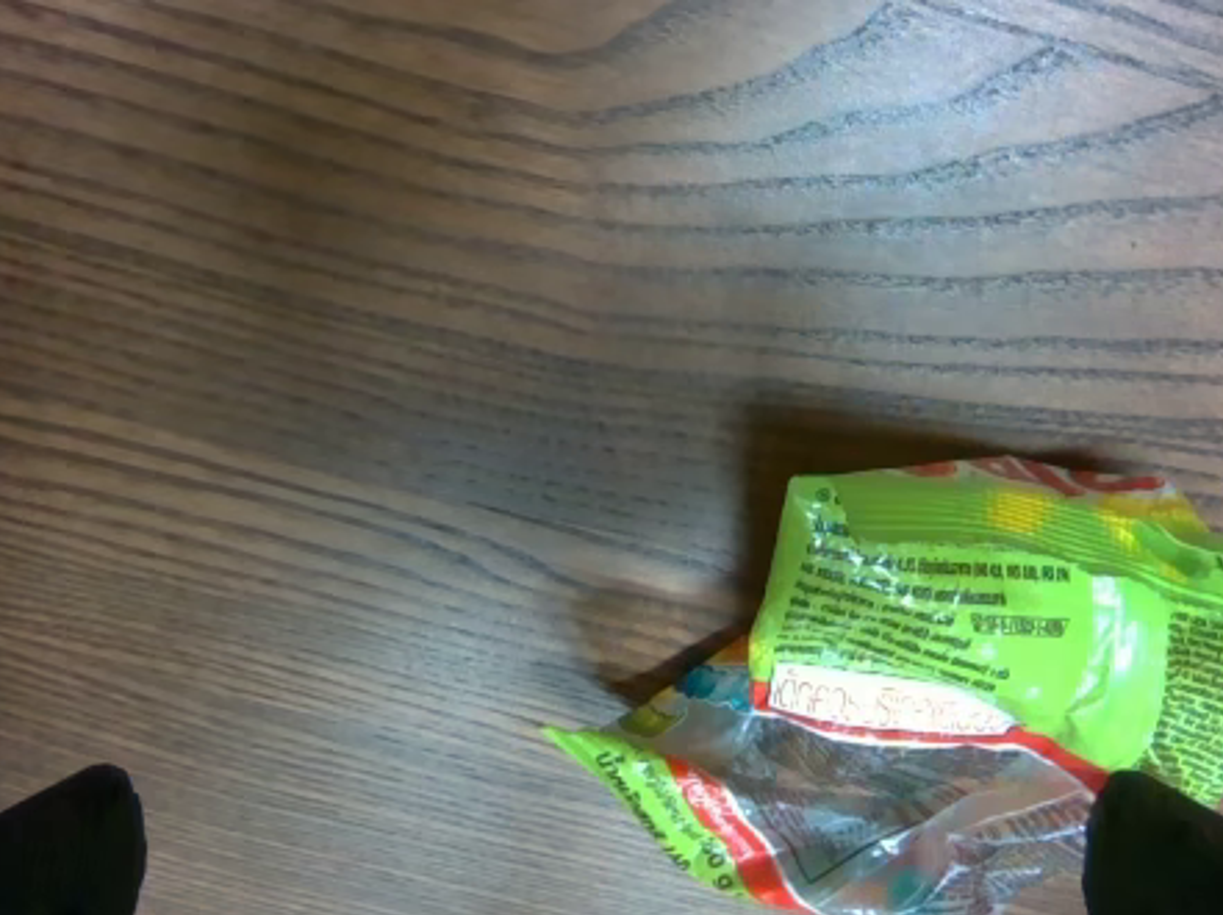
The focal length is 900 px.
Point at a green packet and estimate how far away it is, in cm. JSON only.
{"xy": [1016, 641], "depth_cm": 16.2}
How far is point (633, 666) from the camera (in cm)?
23.1
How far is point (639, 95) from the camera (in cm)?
17.7
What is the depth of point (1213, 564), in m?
0.17
